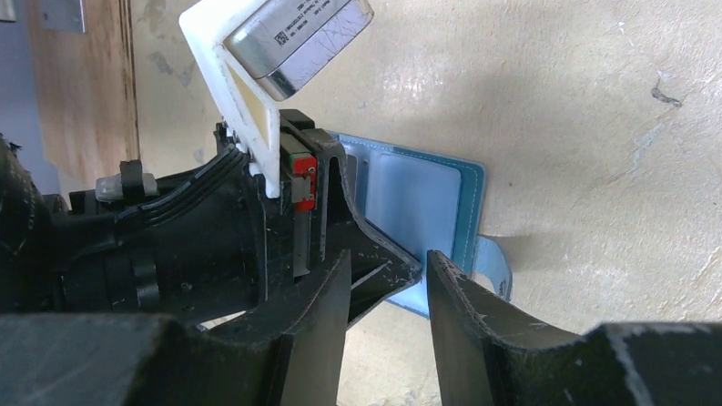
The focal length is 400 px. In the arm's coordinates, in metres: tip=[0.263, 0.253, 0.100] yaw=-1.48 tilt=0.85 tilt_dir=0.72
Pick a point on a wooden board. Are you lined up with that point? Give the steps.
Wooden board: at (82, 62)
Spot straight below the gripper: (471, 221)
Gap right in the image: about -0.428 m
Gap up in the image: about 0.121 m
Image right, in the arm's axes = (cos(yaw), sin(yaw)) = (cos(-1.48), sin(-1.48)) = (0.091, -0.996)
Image up, in the arm's axes = (-sin(yaw), cos(yaw)) = (0.996, 0.091)
Move = gap right * image right + gap up * image up = -0.428 * (0.091, -0.996) + 0.121 * (0.996, 0.091) = (0.082, 0.437) m
New position = tip + move = (0.263, 0.253) + (0.082, 0.437) = (0.345, 0.690) m
Distance to move = sqrt(0.082^2 + 0.437^2) = 0.445 m
Lined up (within 0.02 m)? 0.445 >= 0.02, so no
